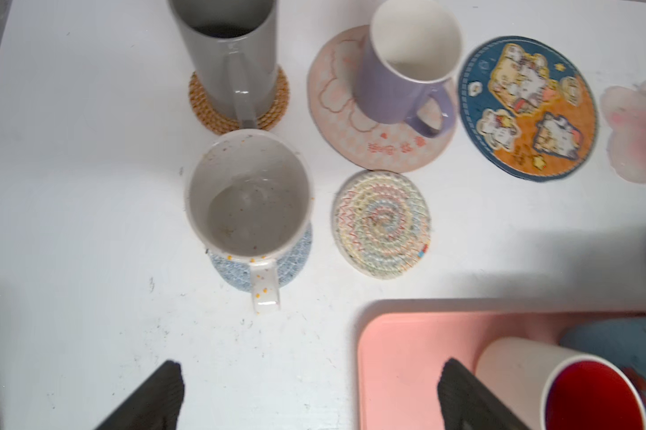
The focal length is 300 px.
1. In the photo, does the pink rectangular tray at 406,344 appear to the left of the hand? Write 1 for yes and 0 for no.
0
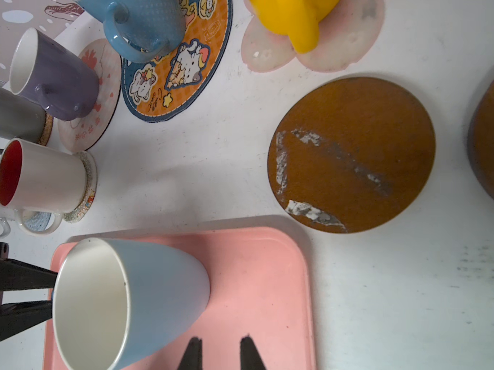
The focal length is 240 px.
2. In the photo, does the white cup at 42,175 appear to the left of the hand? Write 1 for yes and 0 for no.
1
